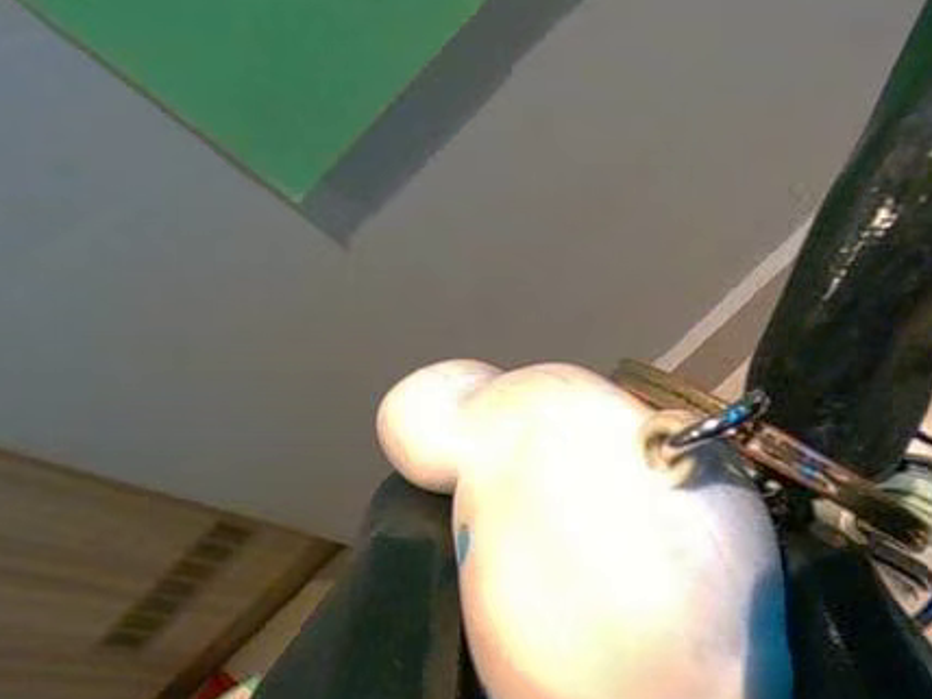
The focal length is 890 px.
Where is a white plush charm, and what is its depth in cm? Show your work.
Pixel: (606, 599)
Opposite edges: (477, 676), (781, 555)
Span in pixels = √((781 - 477)² + (676 - 555)²) = 327 px
True span ≈ 2.5 cm
Depth = focal length · true span / span in pixels = 890 · 2.5 / 327 = 6.8 cm
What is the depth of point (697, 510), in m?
0.065
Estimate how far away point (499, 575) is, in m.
0.067
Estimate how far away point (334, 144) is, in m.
0.579
